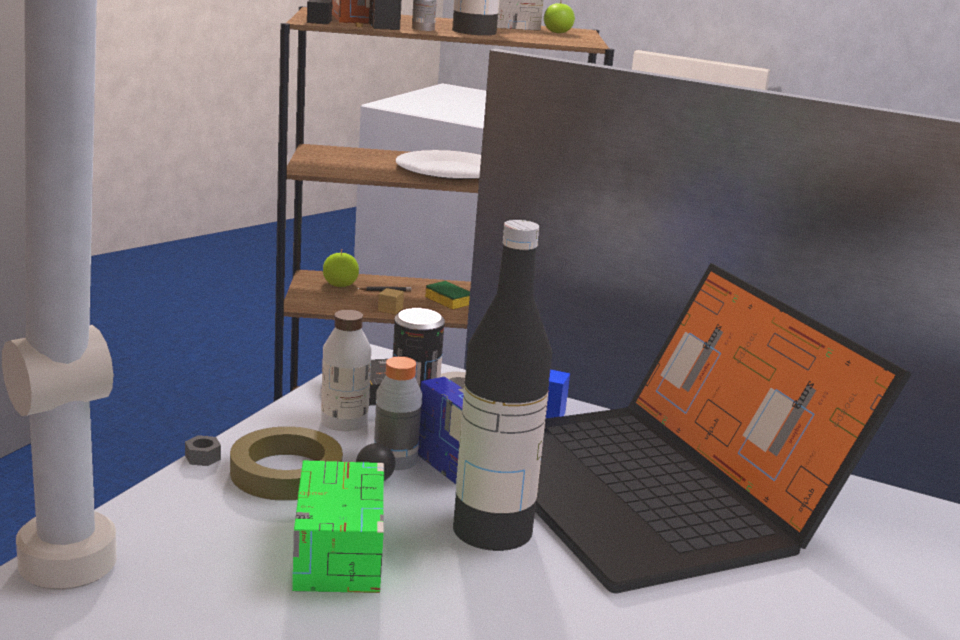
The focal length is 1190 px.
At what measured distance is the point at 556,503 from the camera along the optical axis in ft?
3.801

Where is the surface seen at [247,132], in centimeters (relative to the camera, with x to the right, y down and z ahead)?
(-93.3, -75.3, 477.3)

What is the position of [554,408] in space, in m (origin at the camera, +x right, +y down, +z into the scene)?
(0.084, 0.100, 1.345)

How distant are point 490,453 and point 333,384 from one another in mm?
278

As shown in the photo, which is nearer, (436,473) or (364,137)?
(436,473)

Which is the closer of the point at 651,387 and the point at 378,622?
the point at 378,622

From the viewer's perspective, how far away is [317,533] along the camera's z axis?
989 millimetres

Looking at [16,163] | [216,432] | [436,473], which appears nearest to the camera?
[436,473]

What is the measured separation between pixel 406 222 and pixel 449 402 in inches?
93.27

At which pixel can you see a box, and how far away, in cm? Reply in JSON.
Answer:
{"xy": [339, 528], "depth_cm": 99.3}

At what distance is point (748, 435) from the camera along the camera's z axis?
1219mm

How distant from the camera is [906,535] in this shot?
3.865ft

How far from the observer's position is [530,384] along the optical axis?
1.037m

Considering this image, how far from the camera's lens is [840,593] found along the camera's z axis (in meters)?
1.072

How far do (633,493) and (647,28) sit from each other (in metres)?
3.674

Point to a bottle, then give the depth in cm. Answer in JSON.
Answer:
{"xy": [346, 374], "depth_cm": 126.7}

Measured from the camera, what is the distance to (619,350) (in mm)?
1721

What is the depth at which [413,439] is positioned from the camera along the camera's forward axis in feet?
3.990

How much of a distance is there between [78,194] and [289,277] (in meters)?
3.542
